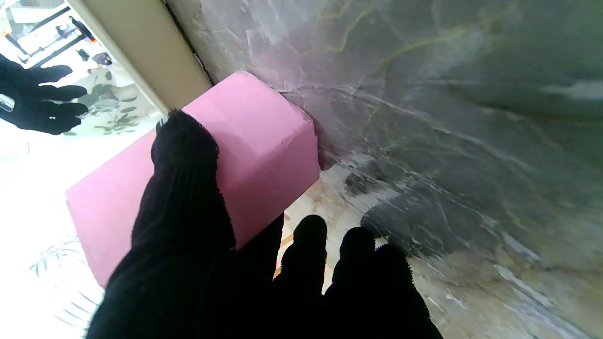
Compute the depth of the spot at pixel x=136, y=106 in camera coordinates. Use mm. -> About 970 mm from the camera.
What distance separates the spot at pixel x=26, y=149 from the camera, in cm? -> Roughly 83.2 cm.
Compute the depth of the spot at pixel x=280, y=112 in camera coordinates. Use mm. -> Roughly 114 mm from the viewpoint.
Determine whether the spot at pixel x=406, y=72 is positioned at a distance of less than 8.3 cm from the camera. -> yes
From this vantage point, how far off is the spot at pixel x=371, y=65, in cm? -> 7.0 cm from the camera.
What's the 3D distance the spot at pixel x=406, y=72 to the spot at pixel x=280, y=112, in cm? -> ~6.1 cm
